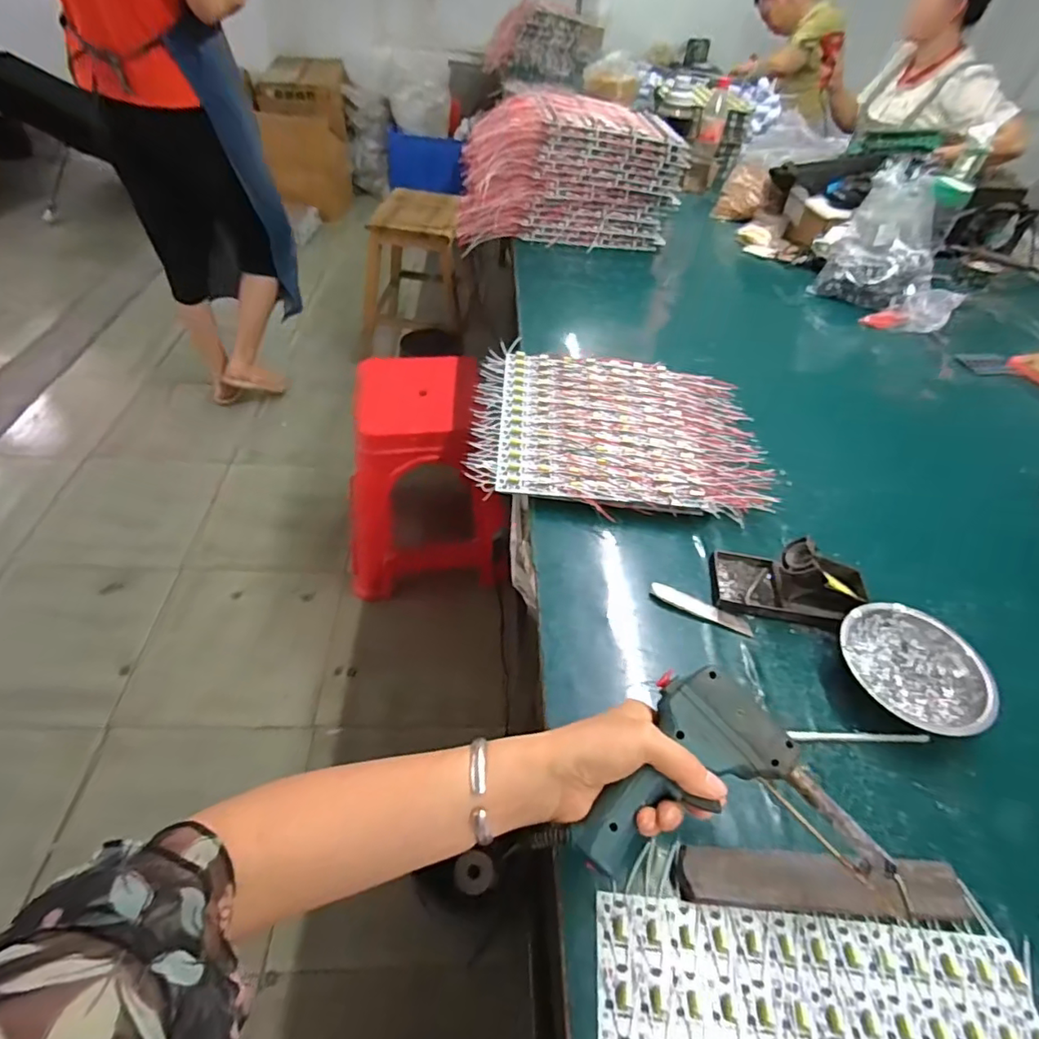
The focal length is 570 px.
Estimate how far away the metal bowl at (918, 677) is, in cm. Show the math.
Edges: (850, 611), (990, 727)
Physical size ≈ 16.6 cm
Size in the image = sqrt((990 - 850)^2 + (727 - 611)^2) = 182 px
Depth = focal length * physical size / size in the image = 570 * 16.6 / 182 = 52.0 cm
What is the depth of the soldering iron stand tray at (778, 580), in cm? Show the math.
Edges: (708, 565), (867, 594)
Physical size ≈ 16.2 cm
Size in the image = sqrt((867 - 708)^2 + (594 - 565)^2) = 162 px
Depth = focal length * physical size / size in the image = 570 * 16.2 / 162 = 57.0 cm
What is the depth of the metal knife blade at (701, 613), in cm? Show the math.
Edges: (650, 588), (753, 633)
Physical size ≈ 11.3 cm
Size in the image = sqrt((753 - 650)^2 + (633 - 588)^2) = 112 px
Depth = focal length * physical size / size in the image = 570 * 11.3 / 112 = 57.5 cm
